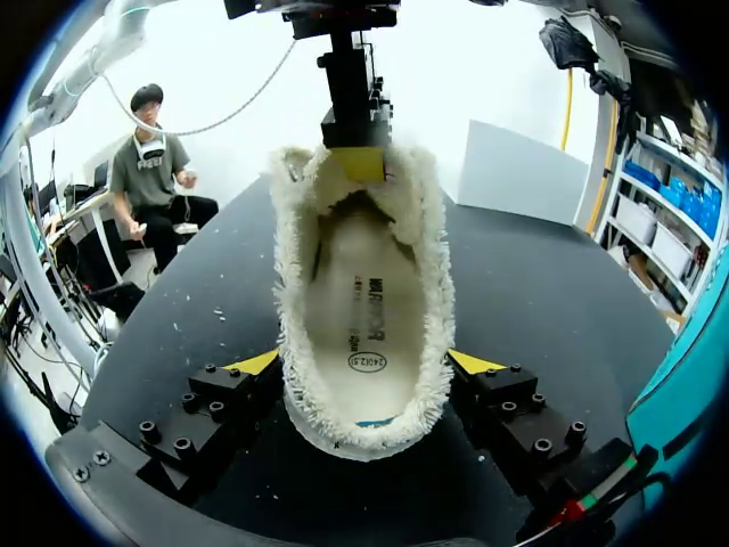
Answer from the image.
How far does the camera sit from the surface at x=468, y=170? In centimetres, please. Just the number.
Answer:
32.5
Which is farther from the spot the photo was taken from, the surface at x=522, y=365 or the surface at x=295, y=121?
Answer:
surface at x=295, y=121
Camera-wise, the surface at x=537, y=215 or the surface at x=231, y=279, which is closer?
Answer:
surface at x=231, y=279
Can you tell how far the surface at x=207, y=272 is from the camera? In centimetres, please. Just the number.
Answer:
18.5
